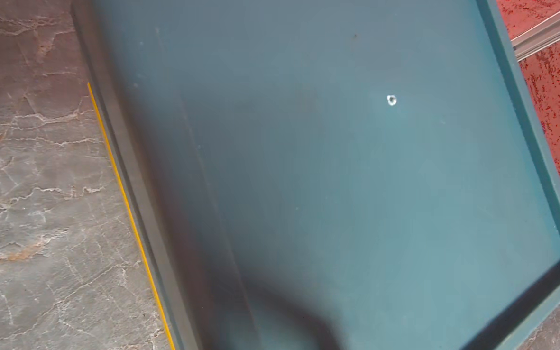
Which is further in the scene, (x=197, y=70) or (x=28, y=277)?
(x=28, y=277)

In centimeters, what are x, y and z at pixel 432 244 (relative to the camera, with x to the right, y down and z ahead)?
(5.8, 2.5, 12.1)

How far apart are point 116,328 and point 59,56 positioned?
22.8 cm

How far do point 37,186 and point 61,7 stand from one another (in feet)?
0.512

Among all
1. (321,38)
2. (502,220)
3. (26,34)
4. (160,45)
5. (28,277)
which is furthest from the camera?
(26,34)

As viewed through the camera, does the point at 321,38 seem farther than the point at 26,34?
No

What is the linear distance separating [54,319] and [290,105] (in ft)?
0.847

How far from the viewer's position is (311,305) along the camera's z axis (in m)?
0.091

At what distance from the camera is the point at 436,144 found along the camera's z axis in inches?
5.28

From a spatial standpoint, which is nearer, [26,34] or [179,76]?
[179,76]

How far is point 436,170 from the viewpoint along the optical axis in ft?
0.429

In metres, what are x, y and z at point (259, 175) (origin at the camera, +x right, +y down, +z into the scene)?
(-0.006, 0.000, 0.094)

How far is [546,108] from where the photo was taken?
0.630 metres

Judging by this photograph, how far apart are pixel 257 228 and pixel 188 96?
1.56 inches

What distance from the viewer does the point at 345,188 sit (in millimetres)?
108

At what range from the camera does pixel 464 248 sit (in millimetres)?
128

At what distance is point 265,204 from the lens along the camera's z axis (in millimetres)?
93

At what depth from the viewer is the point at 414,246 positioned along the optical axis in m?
0.116

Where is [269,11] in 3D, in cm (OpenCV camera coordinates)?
(-0.4, -5.1, 11.0)

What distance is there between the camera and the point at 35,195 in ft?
0.834

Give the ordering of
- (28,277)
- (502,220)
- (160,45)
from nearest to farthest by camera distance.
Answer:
(160,45)
(502,220)
(28,277)

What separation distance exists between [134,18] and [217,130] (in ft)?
0.109

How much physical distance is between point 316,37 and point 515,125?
117mm
